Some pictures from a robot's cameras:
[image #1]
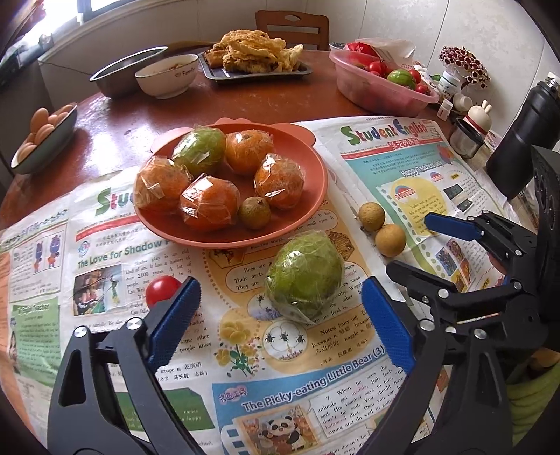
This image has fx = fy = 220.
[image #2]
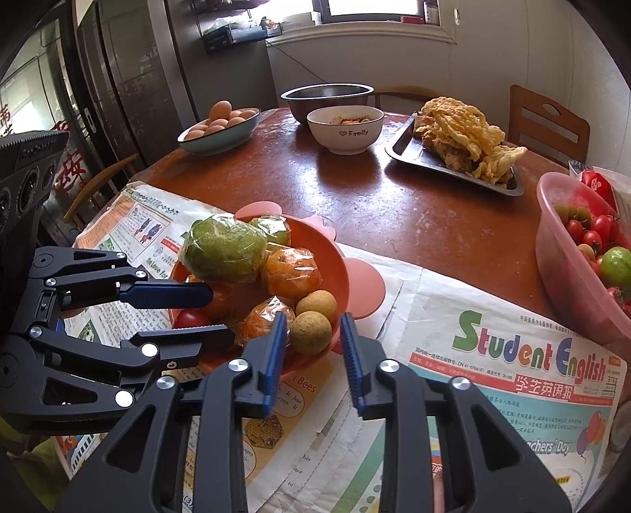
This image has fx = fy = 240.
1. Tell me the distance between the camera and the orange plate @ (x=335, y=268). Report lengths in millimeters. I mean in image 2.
about 172 millimeters
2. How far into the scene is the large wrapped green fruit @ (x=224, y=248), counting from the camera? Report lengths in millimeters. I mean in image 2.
about 137 millimeters
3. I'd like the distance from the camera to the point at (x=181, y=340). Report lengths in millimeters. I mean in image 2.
about 102 millimeters
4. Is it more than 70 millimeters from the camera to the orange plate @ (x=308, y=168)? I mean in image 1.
yes
